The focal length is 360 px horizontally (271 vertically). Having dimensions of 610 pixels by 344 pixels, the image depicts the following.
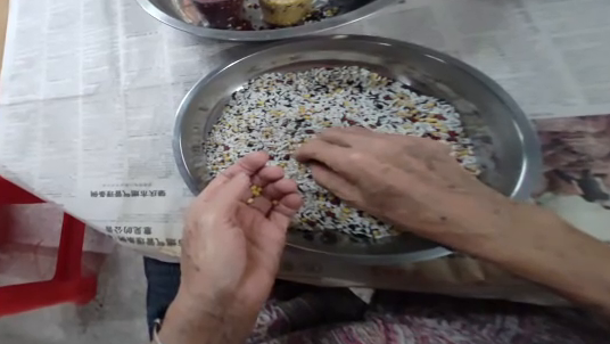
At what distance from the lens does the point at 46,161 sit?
353 mm

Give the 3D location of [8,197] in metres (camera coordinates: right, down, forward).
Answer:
(-0.436, 0.080, 0.483)

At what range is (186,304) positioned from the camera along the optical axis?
25.9 centimetres

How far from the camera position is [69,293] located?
71.8 cm

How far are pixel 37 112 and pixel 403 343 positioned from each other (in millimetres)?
416

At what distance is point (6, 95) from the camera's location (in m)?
0.36

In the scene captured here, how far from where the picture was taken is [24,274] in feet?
2.71

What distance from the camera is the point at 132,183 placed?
0.36 m

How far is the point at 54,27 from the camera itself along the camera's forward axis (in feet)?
1.25

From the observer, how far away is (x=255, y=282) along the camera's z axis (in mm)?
282

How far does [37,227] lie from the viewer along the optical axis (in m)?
0.85

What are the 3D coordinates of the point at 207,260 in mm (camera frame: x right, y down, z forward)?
(-58, 79, 260)

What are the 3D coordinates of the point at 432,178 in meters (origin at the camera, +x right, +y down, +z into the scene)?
(0.070, 0.003, 0.312)

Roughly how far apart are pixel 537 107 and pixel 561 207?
10.1cm
